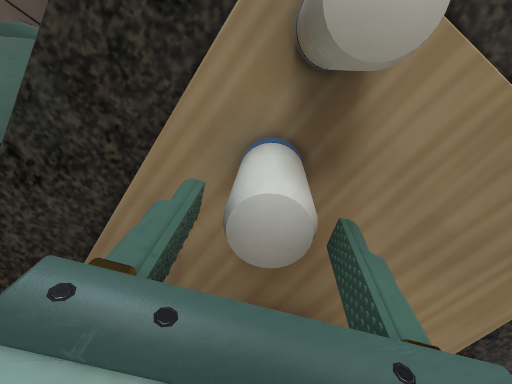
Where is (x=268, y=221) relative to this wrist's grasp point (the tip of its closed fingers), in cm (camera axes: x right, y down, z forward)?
(-0.1, 0.1, -2.6)

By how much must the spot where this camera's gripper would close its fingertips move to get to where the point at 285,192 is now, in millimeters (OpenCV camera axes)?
(7, -12, -26)

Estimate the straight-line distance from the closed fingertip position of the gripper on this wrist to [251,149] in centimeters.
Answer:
6.4

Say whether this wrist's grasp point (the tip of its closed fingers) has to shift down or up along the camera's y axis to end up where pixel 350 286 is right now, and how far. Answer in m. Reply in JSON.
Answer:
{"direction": "down", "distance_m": 0.027}

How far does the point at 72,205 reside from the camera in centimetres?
25.7

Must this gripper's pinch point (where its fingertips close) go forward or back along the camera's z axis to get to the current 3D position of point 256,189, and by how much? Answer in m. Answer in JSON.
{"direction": "back", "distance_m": 0.024}

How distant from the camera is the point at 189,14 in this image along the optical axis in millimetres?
189

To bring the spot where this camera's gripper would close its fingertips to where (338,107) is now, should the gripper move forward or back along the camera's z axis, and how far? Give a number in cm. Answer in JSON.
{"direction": "forward", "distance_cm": 4.4}

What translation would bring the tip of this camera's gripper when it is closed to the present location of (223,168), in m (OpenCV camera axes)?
(-0.032, -0.031, 0.068)

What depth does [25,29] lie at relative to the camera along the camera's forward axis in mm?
665

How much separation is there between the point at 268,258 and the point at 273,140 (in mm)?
96

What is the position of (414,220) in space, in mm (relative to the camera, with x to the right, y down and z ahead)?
(130, 23, 229)

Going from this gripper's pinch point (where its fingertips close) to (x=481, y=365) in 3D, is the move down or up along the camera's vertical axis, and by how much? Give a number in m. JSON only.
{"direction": "down", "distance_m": 0.028}

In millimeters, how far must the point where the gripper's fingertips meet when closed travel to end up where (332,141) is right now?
89

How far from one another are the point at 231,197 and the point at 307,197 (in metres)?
0.04

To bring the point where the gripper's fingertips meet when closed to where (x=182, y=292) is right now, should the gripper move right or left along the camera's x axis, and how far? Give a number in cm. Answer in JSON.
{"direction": "left", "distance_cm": 2.3}

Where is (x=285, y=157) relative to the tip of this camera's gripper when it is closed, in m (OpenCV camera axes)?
(0.011, -0.034, 0.017)

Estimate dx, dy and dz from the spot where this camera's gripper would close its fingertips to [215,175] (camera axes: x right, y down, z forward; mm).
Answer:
(-39, -26, 71)

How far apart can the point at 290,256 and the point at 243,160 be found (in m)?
0.08

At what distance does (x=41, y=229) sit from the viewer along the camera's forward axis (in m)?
0.27
